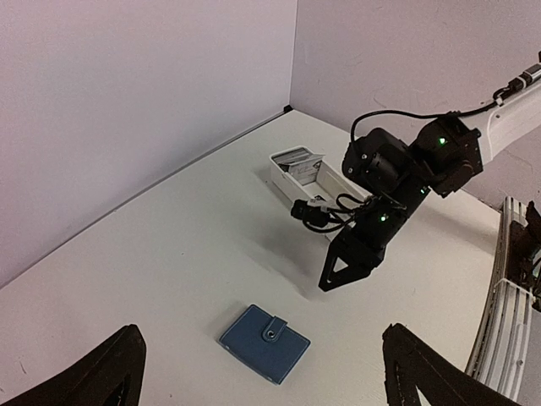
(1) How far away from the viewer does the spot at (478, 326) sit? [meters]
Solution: The estimated depth of the spot at (478, 326) from the camera is 0.375m.
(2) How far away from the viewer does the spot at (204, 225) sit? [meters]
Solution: The estimated depth of the spot at (204, 225) from the camera is 0.543m.
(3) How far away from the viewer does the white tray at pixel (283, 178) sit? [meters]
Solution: The estimated depth of the white tray at pixel (283, 178) from the camera is 0.579m.
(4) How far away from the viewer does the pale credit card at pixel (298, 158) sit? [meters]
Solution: The estimated depth of the pale credit card at pixel (298, 158) from the camera is 0.609m.
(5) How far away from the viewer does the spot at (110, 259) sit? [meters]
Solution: The estimated depth of the spot at (110, 259) from the camera is 0.472m.
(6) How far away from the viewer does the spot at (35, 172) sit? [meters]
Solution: The estimated depth of the spot at (35, 172) from the camera is 0.400m.
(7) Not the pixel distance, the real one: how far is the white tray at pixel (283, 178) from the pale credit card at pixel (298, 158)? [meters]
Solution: Measured in 3D, the distance from the white tray at pixel (283, 178) to the pale credit card at pixel (298, 158) is 0.064m.
